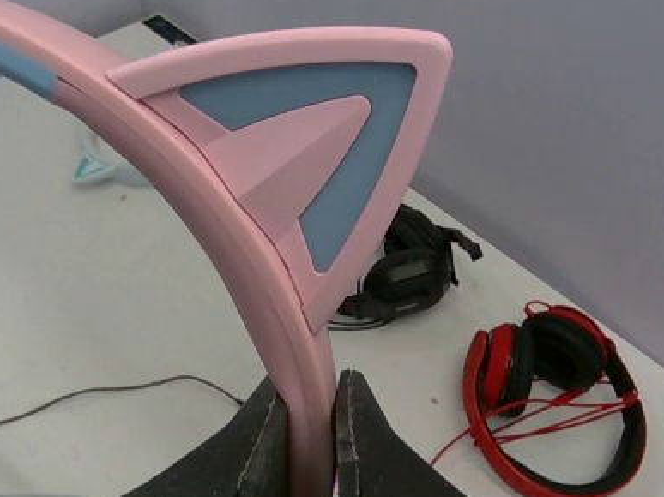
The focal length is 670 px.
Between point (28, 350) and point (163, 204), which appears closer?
point (28, 350)

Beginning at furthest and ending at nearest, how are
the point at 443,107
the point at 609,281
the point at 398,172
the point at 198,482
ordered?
the point at 443,107 → the point at 609,281 → the point at 398,172 → the point at 198,482

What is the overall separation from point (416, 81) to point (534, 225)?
0.677 m

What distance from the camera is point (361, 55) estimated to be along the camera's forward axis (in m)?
0.105

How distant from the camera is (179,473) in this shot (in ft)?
0.290

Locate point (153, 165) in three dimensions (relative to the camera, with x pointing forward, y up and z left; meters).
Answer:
(0.109, 0.013, 0.028)

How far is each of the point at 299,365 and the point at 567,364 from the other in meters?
0.574

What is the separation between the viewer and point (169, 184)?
4.31 inches

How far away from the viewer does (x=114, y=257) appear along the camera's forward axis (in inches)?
28.88

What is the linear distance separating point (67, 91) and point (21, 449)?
0.563 meters

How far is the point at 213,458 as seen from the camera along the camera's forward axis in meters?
0.093

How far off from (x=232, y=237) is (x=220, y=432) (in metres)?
0.031

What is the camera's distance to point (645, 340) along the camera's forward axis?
714 millimetres

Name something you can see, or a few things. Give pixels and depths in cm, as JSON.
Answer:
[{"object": "cat ear", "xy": [311, 131], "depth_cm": 10.9}]

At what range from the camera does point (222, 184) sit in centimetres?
11.0

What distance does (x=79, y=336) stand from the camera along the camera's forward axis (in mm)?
663

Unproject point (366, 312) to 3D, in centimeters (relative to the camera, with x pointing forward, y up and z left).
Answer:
(67.9, -6.6, -3.5)

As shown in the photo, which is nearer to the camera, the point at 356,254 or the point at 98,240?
the point at 356,254
